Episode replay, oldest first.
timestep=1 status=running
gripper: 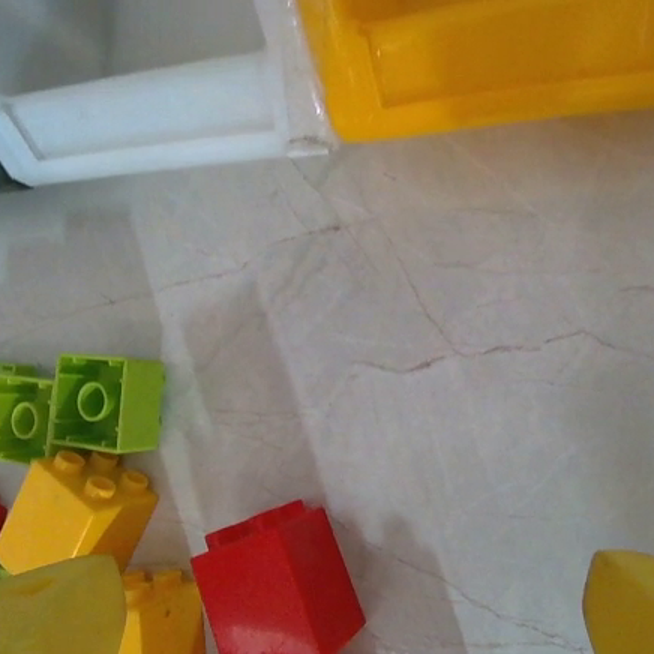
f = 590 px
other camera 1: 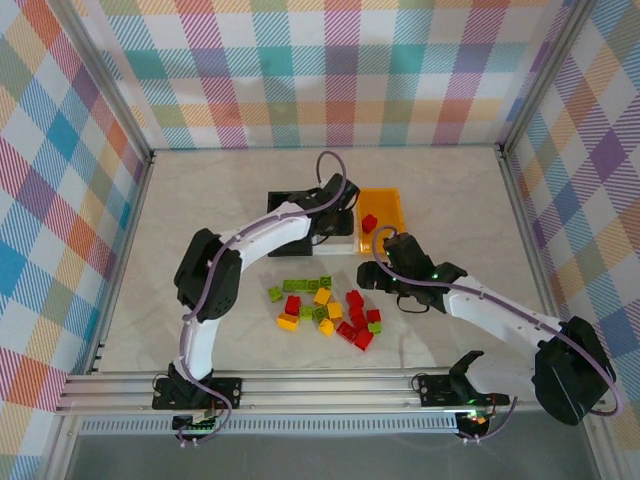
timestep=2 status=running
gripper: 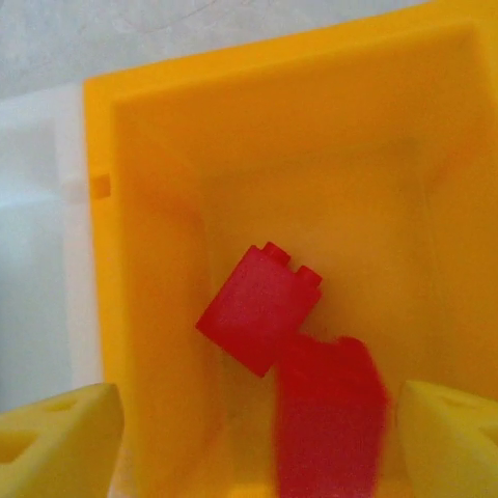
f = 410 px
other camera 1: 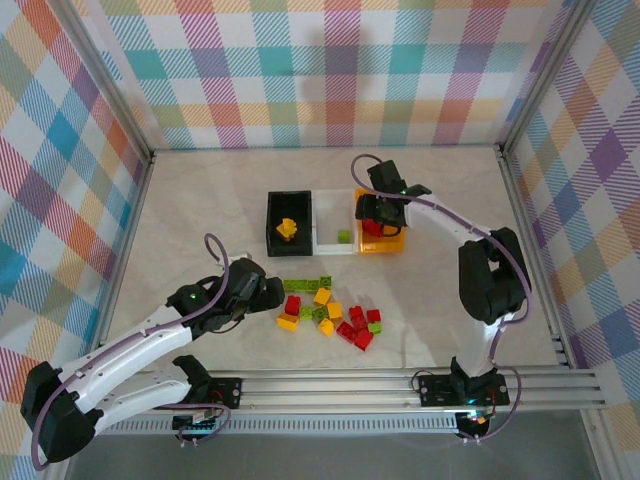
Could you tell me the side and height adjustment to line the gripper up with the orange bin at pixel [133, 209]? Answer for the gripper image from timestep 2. 1.5 inches to the left, 1.2 inches up
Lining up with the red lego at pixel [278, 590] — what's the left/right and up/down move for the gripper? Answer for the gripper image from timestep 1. 0.8 inches to the left, 2.1 inches down
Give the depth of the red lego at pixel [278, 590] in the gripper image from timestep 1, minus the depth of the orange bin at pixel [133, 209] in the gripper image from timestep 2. 1.4 inches
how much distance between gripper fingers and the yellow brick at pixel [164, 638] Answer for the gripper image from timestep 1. about 4.8 inches
